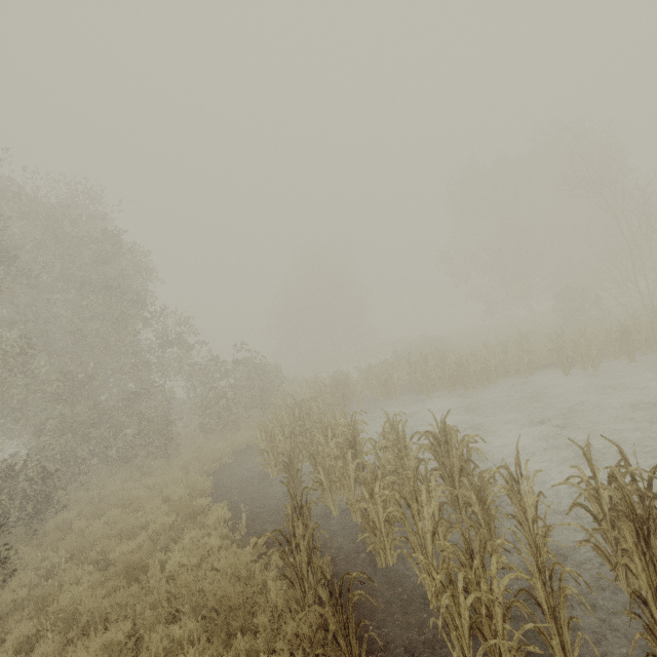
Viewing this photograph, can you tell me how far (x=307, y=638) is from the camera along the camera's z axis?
4027 millimetres

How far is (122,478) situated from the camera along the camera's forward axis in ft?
43.2

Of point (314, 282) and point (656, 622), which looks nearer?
point (656, 622)

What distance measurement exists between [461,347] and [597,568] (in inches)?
943

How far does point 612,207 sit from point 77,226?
2891 cm

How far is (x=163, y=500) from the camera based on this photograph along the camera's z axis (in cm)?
1043

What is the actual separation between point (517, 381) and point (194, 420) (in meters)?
21.1

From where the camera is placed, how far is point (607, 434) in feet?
26.4

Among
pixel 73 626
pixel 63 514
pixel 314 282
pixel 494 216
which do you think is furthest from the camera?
pixel 314 282

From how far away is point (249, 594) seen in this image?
15.2 feet

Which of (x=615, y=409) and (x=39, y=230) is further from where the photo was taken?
(x=39, y=230)

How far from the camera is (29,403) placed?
43.2ft

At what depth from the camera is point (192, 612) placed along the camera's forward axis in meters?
5.22

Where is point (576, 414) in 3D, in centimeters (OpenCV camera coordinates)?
(730, 252, 967)

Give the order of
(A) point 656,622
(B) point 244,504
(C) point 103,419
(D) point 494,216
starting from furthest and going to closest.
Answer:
1. (D) point 494,216
2. (C) point 103,419
3. (B) point 244,504
4. (A) point 656,622

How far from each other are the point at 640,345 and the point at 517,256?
2195cm

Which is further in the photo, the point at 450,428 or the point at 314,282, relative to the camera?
the point at 314,282

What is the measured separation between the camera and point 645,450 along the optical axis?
23.0 ft

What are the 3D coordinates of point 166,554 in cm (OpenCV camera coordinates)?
(-331, 464, 673)

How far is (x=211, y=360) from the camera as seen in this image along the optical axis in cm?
1941

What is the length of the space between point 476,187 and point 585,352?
88.8 feet
